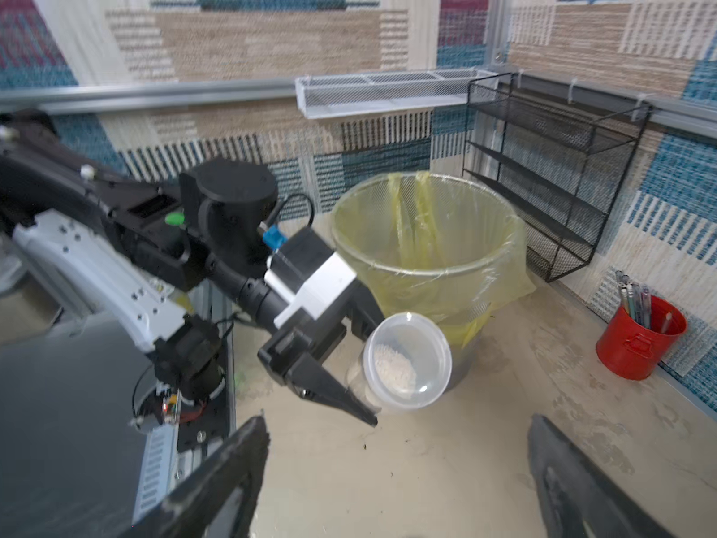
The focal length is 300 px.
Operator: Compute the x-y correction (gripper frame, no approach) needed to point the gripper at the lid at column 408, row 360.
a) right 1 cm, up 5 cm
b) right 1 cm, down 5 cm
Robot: b
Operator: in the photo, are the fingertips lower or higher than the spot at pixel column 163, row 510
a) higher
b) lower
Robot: a
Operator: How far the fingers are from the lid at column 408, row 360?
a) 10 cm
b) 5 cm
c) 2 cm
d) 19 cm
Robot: a
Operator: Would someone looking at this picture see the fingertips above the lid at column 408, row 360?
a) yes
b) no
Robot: b
